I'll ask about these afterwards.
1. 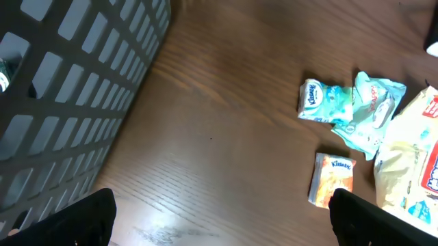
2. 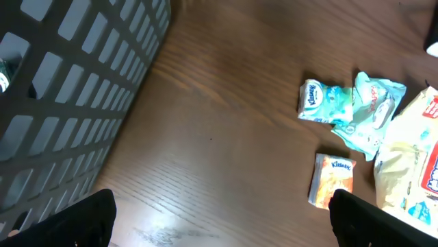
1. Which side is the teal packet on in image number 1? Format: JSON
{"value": "right"}
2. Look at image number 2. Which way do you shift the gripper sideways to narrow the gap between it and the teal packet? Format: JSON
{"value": "right"}
